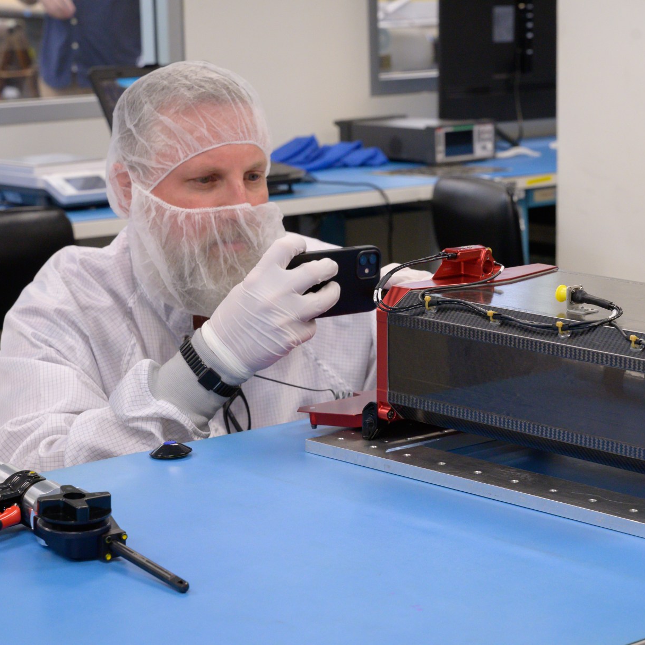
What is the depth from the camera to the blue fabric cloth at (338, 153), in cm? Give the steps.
Opposite edges: (271, 158), (380, 149)
Real size parallel to the image plane ~ 34.7 cm
Size in the image = sqrt((380 - 271)**2 + (158 - 149)**2) = 109 px
Focal length ~ 1140 px
Distance = focal length * real size / size in the image = 1140 * 34.7 / 109 = 362.9 cm
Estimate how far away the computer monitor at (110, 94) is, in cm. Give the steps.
Opposite edges: (158, 66), (110, 130)
Real size parallel to the image plane ~ 21.6 cm
Size in the image = sqrt((158 - 110)**2 + (130 - 66)**2) = 80 px
Distance = focal length * real size / size in the image = 1140 * 21.6 / 80 = 307.8 cm
